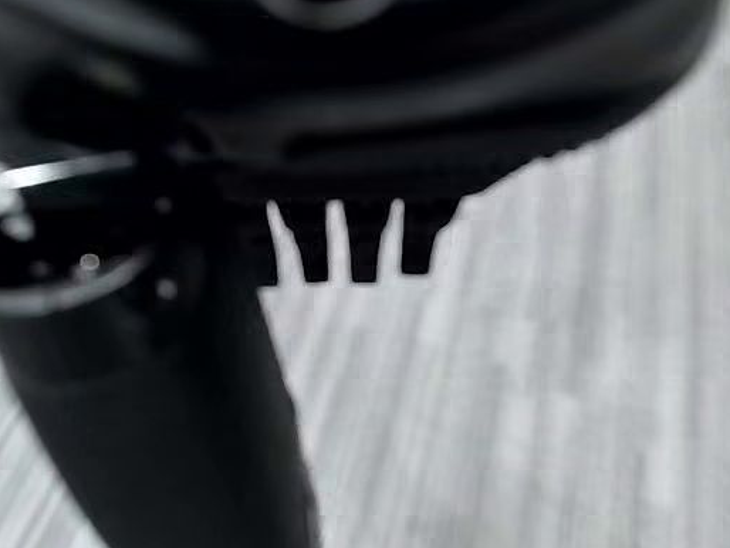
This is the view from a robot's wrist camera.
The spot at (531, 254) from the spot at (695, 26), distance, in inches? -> Around 30 inches
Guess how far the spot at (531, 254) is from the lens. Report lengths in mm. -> Around 795 millimeters
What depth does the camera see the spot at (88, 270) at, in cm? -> Around 7 centimeters
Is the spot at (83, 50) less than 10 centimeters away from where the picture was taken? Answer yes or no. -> Yes
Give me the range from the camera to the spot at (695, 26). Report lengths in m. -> Around 0.07 meters
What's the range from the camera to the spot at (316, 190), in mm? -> Around 77 millimeters
